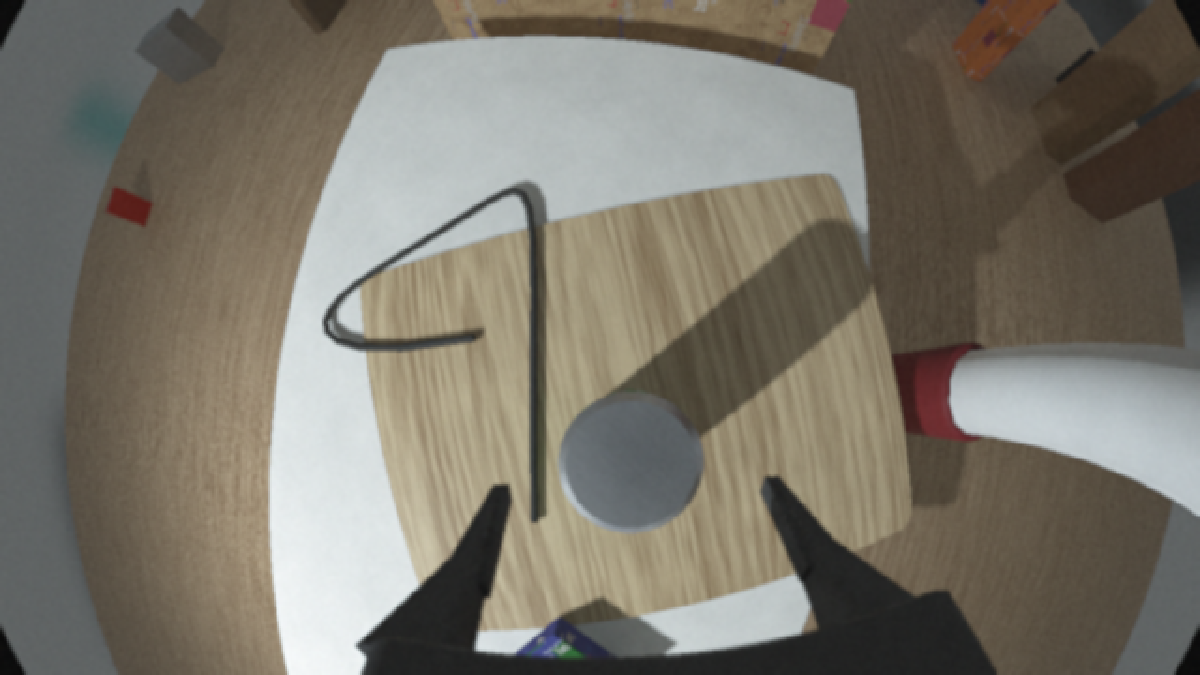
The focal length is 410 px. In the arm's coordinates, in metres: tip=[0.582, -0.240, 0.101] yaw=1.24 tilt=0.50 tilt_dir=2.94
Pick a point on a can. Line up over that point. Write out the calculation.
Can: pixel (630, 462)
Spot straight below the gripper: (633, 444)
Error right in the image ≈ -0.002 m
Error up in the image ≈ -0.008 m
Image right, in the arm's axes = (cos(yaw), sin(yaw)) = (cos(1.24), sin(1.24)) = (0.325, 0.946)
Image up, in the arm's axes = (-sin(yaw), cos(yaw)) = (-0.946, 0.325)
Move = error right × image right + error up × image up = -0.002 × (0.325, 0.946) + (-0.008) × (-0.946, 0.325) = (0.007, -0.004) m
Goal = tip + move = (0.582, -0.240) + (0.007, -0.004) = (0.589, -0.244) m
Length of the move = √(0.007² + (-0.004)²) = 0.008 m
Already lined up (within 0.02 m)? 0.008 < 0.02, so yes
